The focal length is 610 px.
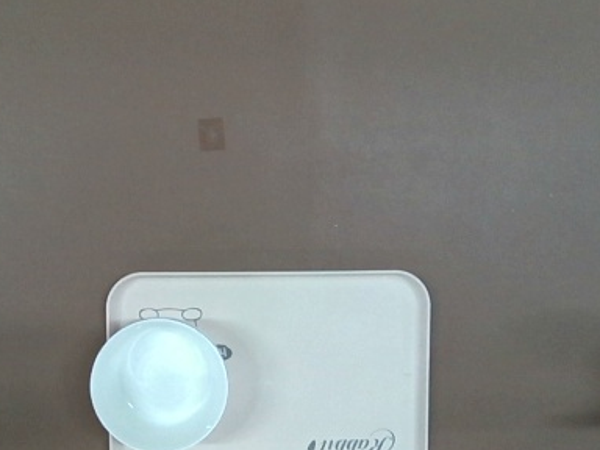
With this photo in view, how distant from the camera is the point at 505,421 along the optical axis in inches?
23.85

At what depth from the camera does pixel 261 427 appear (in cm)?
57.2

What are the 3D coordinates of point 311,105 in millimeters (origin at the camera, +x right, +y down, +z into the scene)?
(10, -111, 582)

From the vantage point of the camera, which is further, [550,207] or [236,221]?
[550,207]

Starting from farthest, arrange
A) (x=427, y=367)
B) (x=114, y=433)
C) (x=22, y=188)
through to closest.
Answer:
(x=427, y=367) → (x=22, y=188) → (x=114, y=433)

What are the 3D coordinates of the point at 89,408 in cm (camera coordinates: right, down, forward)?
(-20.1, 17.6, 55.0)

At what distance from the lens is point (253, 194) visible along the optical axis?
0.57 metres

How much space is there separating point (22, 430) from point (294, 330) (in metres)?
0.28

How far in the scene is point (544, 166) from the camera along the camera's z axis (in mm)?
612

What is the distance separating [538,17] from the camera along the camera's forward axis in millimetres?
612

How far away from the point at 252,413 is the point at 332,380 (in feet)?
0.27

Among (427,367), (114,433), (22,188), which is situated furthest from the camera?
(427,367)

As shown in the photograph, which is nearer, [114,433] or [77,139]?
[114,433]

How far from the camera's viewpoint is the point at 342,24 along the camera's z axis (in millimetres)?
587

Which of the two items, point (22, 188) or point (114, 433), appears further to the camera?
point (22, 188)

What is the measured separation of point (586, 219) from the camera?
61.8cm

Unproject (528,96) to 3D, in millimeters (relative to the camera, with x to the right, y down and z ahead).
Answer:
(215, -121, 610)

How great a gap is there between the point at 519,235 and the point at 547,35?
0.19 meters

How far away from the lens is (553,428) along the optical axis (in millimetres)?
612

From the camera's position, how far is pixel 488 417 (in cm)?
60.4

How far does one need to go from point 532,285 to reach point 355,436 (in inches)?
8.88

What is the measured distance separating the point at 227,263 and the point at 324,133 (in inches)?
5.99

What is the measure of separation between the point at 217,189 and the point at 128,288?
0.411ft
